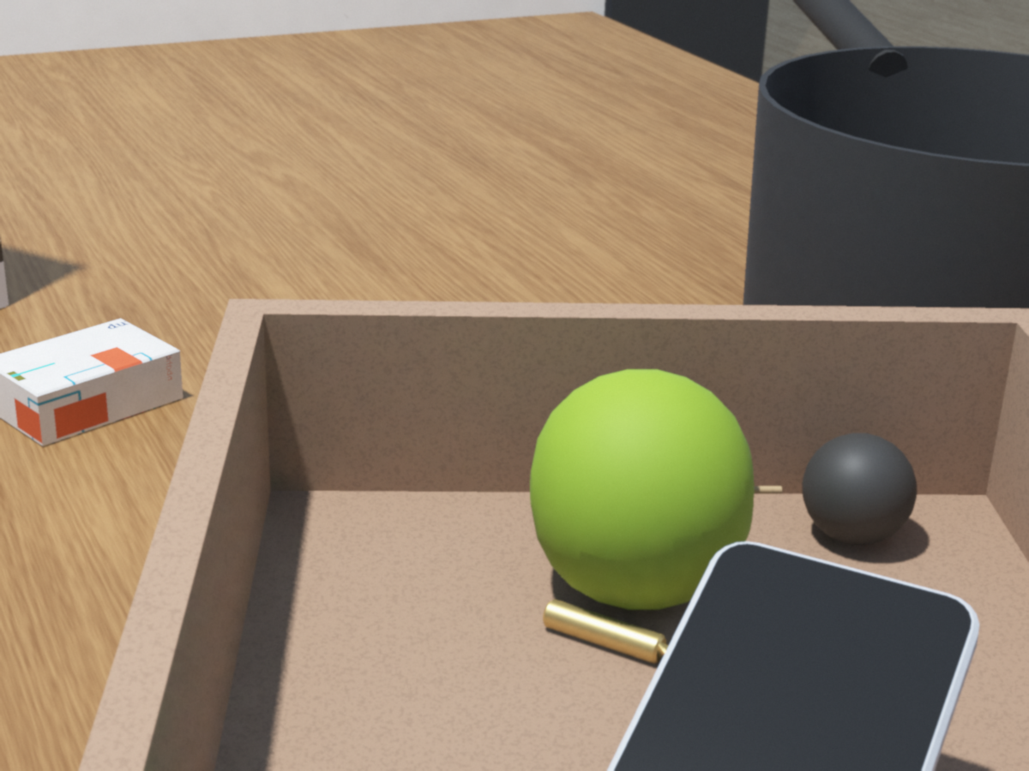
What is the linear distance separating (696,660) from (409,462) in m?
0.193

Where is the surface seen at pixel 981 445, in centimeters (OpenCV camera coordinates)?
(17.6, 2.3, 59.5)

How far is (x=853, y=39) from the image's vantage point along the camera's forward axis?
0.808 m

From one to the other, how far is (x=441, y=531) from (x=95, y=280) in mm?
300

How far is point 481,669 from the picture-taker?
493mm

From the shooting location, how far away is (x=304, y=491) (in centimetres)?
59.1

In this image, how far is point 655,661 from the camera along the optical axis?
49.6cm

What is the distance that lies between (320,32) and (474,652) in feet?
2.877

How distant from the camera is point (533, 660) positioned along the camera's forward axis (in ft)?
1.635

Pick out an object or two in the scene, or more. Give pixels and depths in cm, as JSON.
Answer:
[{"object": "box", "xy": [87, 380], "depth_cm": 62.7}]

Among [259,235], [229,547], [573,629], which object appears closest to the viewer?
[229,547]

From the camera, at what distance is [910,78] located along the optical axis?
79.7cm

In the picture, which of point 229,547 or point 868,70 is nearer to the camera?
point 229,547

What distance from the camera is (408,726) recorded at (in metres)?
0.466

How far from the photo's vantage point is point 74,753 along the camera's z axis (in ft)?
1.492

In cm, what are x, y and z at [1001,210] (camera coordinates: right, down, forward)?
(19.3, -6.9, 62.3)

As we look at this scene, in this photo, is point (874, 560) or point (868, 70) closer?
point (874, 560)

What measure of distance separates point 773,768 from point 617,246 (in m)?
0.485
